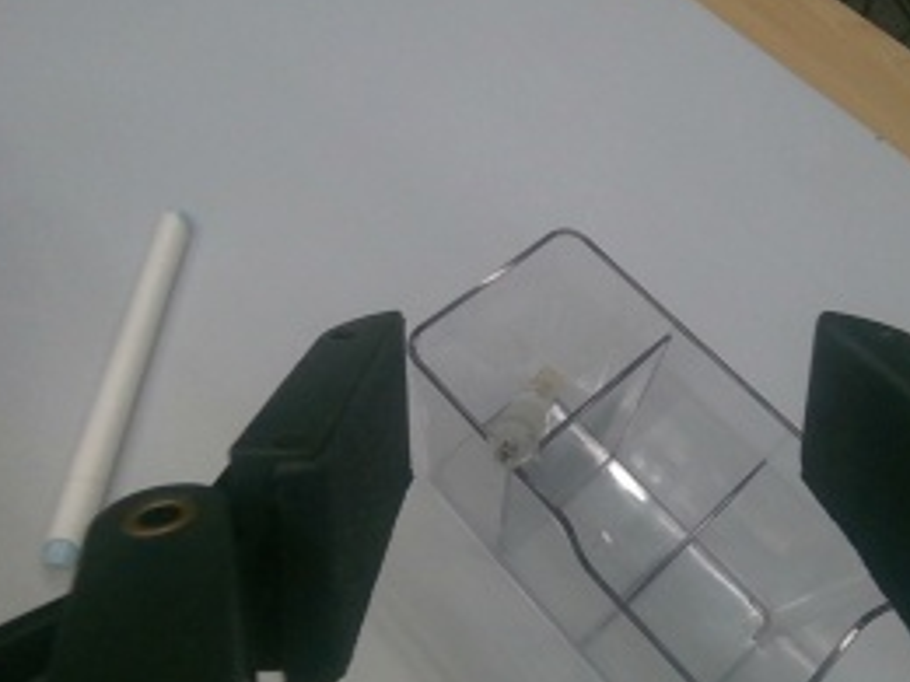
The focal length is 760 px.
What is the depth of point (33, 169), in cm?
34.0
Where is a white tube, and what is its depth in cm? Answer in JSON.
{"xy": [99, 445], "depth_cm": 27.4}
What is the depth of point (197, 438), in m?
0.285
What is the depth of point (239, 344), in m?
0.305
